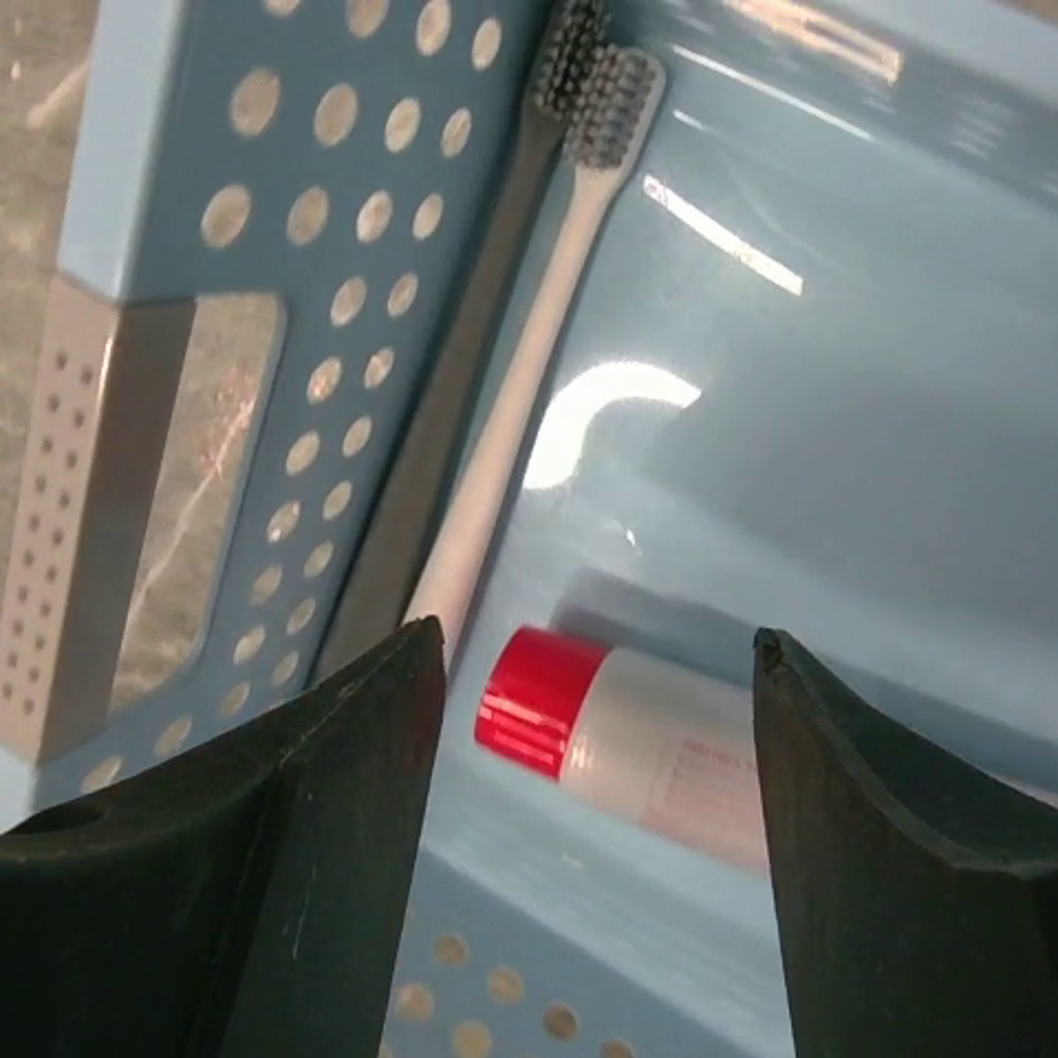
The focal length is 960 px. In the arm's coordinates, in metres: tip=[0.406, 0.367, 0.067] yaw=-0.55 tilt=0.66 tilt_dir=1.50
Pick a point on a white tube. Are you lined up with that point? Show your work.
White tube: pixel (627, 730)
Where the gripper would land, going straight down: (682, 553)
Offset right in the picture ≈ -0.002 m
Offset up in the picture ≈ -0.026 m
Picture right, in the arm's axes = (cos(yaw), sin(yaw)) = (cos(-0.55), sin(-0.55)) = (0.853, -0.523)
Picture up, in the arm's axes = (-sin(yaw), cos(yaw)) = (0.523, 0.853)
Move = offset right × picture right + offset up × picture up = -0.002 × (0.853, -0.523) + (-0.026) × (0.523, 0.853) = (-0.015, -0.021) m
Target = tip + move = (0.406, 0.367) + (-0.015, -0.021) = (0.391, 0.346) m
Length of the move = √((-0.015)² + (-0.021)²) = 0.026 m
Lined up (within 0.02 m)? 0.026 ≥ 0.02, so no
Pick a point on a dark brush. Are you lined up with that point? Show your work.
Dark brush: pixel (437, 441)
Where the gripper would land, going straight down: (682, 553)
Offset right in the picture ≈ -0.049 m
Offset up in the picture ≈ 0.021 m
Picture right, in the arm's axes = (cos(yaw), sin(yaw)) = (cos(-0.55), sin(-0.55)) = (0.853, -0.523)
Picture up, in the arm's axes = (-sin(yaw), cos(yaw)) = (0.523, 0.853)
Move = offset right × picture right + offset up × picture up = -0.049 × (0.853, -0.523) + 0.021 × (0.523, 0.853) = (-0.031, 0.044) m
Target = tip + move = (0.406, 0.367) + (-0.031, 0.044) = (0.375, 0.411) m
Length of the move = √((-0.031)² + 0.044²) = 0.054 m
Lined up (within 0.02 m)? 0.054 ≥ 0.02, so no
